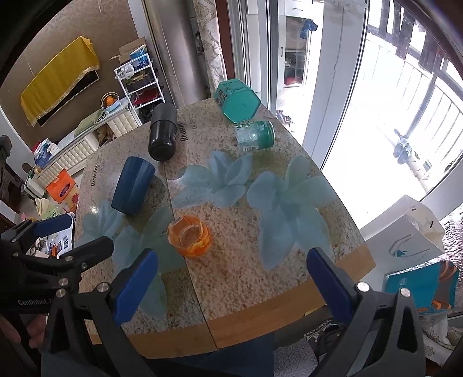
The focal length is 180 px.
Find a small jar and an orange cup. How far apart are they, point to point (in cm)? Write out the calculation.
Small jar: pixel (255, 135), depth ≈ 35.2 cm
Orange cup: pixel (189, 235), depth ≈ 31.6 cm
Difference in the image plane ≈ 23.4 cm
Depth difference = 35.2 − 31.6 = 3.6 cm
Straight-line distance = √(difference in the image plane² + depth difference²) = √(23.4² + 3.6²) = 23.7 cm
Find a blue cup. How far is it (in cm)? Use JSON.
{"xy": [132, 185], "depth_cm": 32.3}
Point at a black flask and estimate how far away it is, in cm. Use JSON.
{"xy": [163, 132], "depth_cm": 37.4}
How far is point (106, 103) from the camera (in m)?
1.203
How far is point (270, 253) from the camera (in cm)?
28.9
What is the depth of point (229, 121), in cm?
46.3
